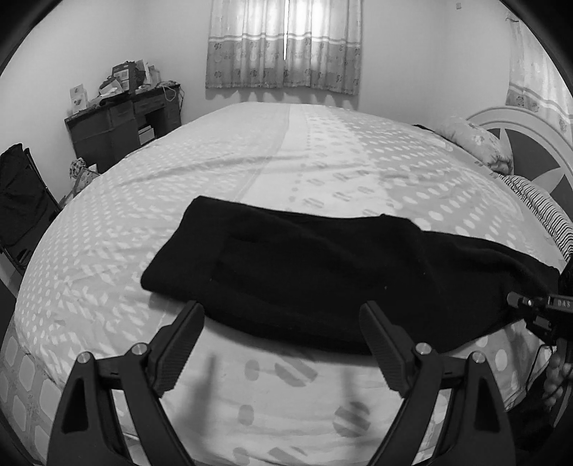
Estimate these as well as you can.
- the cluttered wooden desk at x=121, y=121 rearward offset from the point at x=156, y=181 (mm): 853
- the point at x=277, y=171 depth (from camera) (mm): 376
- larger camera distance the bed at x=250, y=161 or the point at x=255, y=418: bed at x=250, y=161
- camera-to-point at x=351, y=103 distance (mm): 1860
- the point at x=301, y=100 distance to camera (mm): 1924
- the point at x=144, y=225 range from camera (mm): 230
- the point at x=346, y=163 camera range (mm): 436
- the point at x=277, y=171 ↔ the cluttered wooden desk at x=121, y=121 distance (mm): 1670
